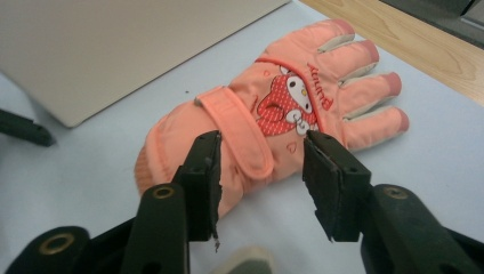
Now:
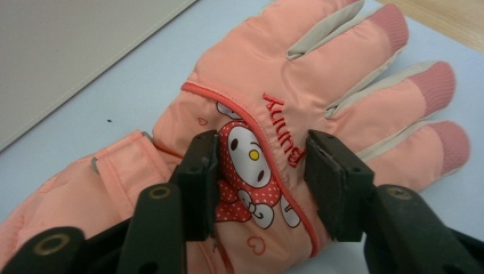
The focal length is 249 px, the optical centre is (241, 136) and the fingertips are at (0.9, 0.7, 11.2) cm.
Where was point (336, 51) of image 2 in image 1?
[342, 53]
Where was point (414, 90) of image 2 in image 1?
[384, 81]
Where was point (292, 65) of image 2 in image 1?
[320, 55]
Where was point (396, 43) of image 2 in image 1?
[373, 58]
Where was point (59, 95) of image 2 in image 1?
[156, 72]
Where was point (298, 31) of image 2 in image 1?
[323, 40]
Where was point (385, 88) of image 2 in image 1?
[370, 77]
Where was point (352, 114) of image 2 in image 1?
[353, 87]
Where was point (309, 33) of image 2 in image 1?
[329, 42]
